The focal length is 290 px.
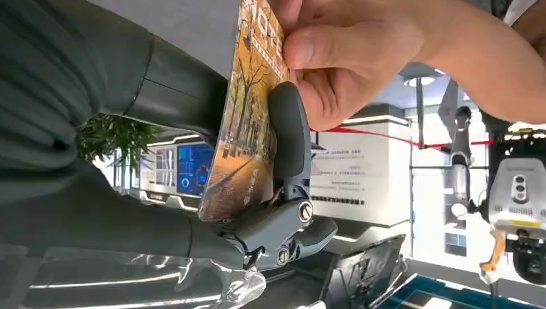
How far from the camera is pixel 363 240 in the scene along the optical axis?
17.897ft

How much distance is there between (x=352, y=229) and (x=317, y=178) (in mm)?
1260

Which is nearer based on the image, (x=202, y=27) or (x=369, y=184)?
(x=202, y=27)

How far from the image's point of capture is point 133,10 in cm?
202.5

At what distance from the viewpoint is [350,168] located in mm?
5657

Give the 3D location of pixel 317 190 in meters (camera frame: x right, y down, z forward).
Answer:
(0.934, 0.773, 6.124)

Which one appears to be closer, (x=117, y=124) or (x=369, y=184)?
(x=117, y=124)

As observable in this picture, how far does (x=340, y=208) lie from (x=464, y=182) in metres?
4.230

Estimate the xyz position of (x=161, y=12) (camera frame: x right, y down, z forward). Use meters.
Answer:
(-0.800, -1.017, 2.058)

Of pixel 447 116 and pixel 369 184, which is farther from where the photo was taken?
pixel 369 184

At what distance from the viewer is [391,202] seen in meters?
5.220

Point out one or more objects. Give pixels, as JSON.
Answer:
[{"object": "autumn-tree printed card", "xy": [249, 120]}]

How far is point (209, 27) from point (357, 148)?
401.0cm

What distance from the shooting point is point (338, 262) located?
8.320ft

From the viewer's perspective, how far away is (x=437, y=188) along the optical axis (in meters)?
5.621

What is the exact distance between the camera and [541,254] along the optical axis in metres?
1.408

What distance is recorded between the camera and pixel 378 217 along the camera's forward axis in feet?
17.385

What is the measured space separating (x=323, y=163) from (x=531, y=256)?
15.153 ft
